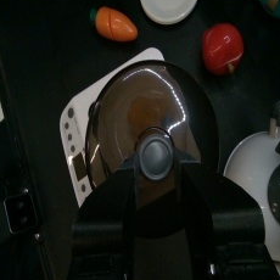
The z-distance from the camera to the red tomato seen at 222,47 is 25.6 cm.
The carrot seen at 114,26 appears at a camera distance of 30.7 cm.
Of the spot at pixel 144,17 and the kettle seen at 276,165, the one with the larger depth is the spot at pixel 144,17.
